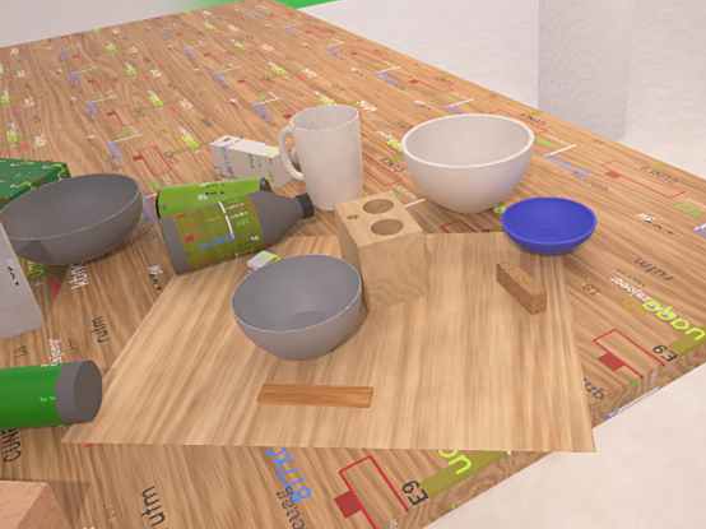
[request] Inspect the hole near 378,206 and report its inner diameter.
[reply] Around 1.3 in.
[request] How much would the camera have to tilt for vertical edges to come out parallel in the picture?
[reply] Around 33 degrees.
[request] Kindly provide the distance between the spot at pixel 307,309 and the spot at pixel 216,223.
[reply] Around 6.1 in.
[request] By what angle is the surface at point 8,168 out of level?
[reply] Around 0 degrees.
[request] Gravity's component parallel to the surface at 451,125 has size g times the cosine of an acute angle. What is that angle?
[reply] Around 6 degrees.
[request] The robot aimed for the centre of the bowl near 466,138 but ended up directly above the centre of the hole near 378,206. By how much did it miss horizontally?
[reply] Around 6.7 in.
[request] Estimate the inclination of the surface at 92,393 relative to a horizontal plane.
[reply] Around 90 degrees.
